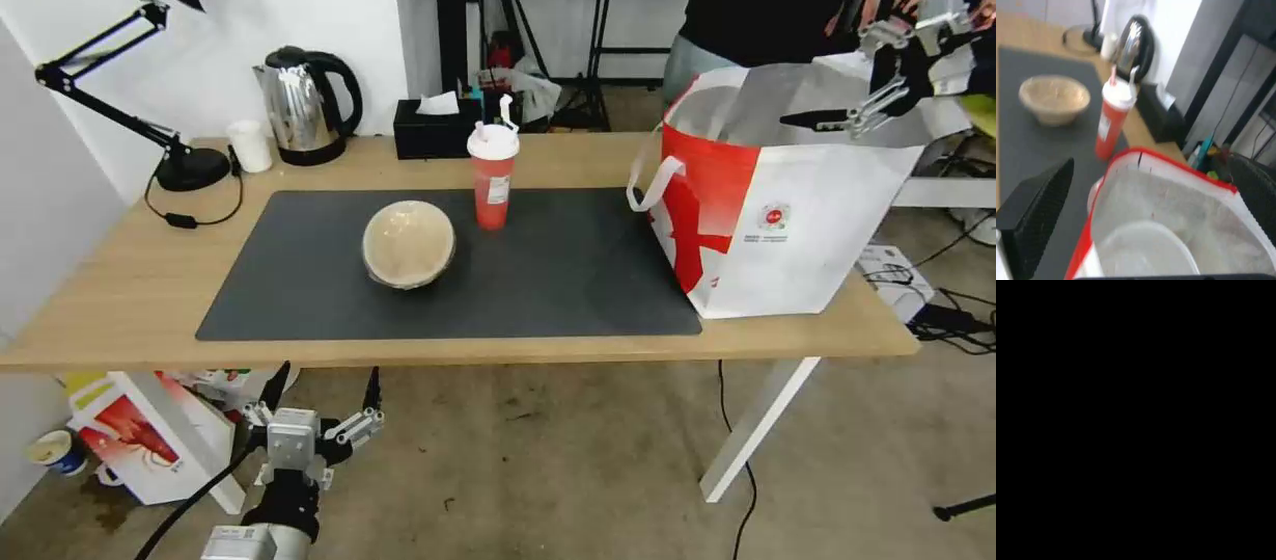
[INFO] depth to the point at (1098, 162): 600 millimetres.
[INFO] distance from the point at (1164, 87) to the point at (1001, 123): 644 millimetres.
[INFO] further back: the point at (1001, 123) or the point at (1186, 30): The point at (1186, 30).
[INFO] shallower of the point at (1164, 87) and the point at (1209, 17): The point at (1209, 17).
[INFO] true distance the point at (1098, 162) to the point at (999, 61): 472 millimetres.
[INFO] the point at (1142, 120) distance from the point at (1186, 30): 332 millimetres.
